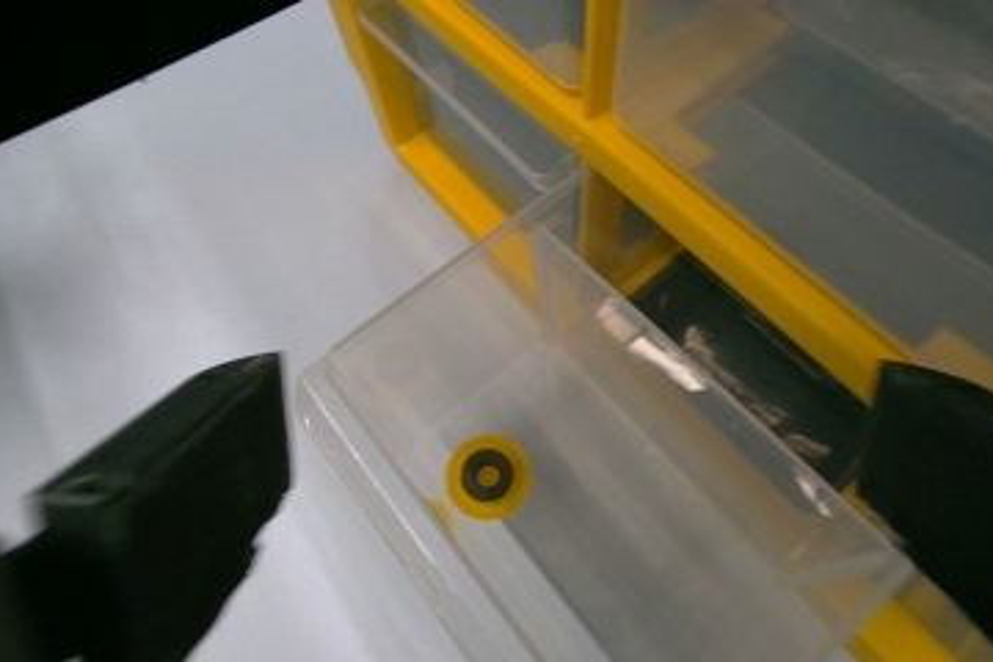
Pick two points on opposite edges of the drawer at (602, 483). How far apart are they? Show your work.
Actual span ~ 8.1 cm
Edges: (445, 619), (719, 383)
Span in pixels = sqrt((719 - 445)**2 + (619 - 383)**2) = 362 px
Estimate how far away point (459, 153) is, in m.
0.265
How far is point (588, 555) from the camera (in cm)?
21.9
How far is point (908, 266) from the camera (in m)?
0.108
